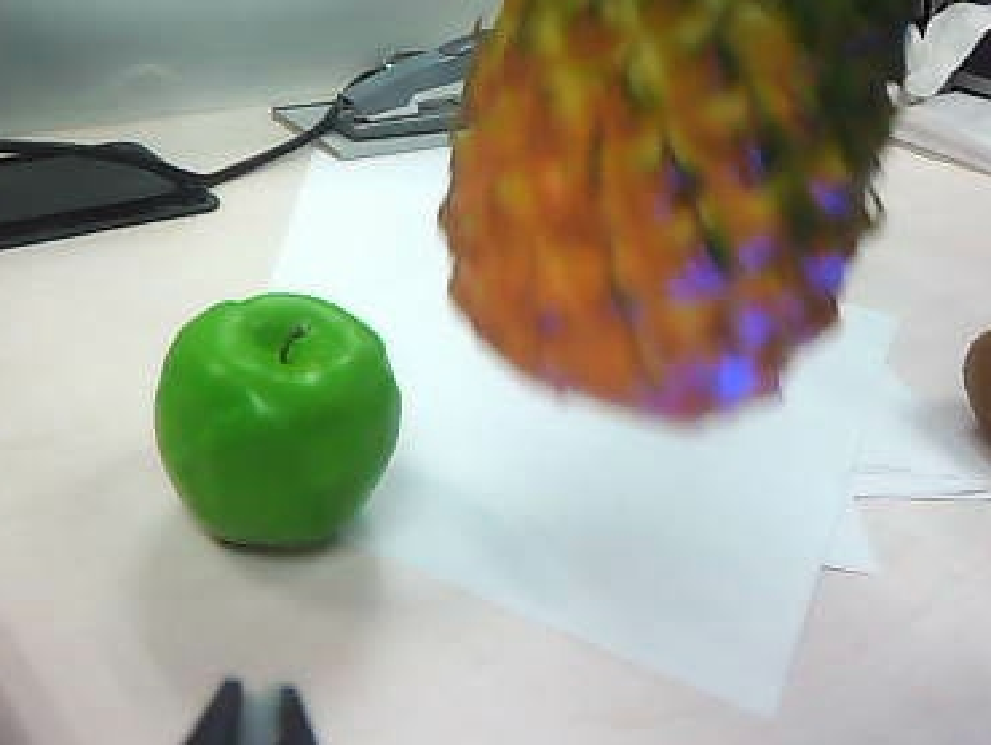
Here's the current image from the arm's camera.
Split the photo with one vertical cut so the apple and the pineapple land in different parts: is the pineapple in the left or right part? Right.
Is the strip of image to the left of the apple narrower than the strip to its right? Yes.
If the items were listed from top to bottom as they appear in the image, would the pineapple come after the apple? No.
If the gripper needs to reach the pineapple, does it go left or right from the camera's viewpoint? Right.
